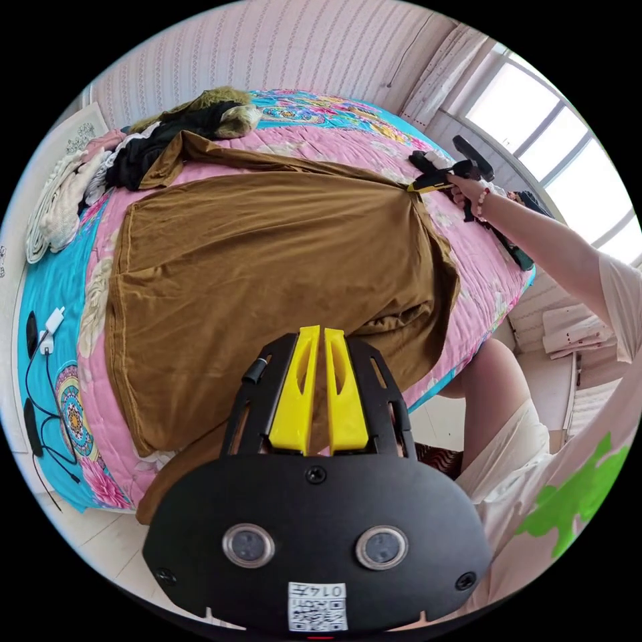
### Answer this for the image: point [290, 196] closer to the camera than point [358, 350]?
no

### Answer this for the image: point [351, 182] closer to the camera than point [268, 392]?
no

### Answer this for the image: point [328, 229] closer to the camera than point [226, 263]?
no

### Based on this photo, what's the distance between point [290, 196] and point [328, 229], in metres?
around 0.103 meters

### How far does the camera sit from point [424, 330], in metres?
around 0.262 meters

### From point [358, 350], how far is point [226, 263], in metres?
around 0.200 meters

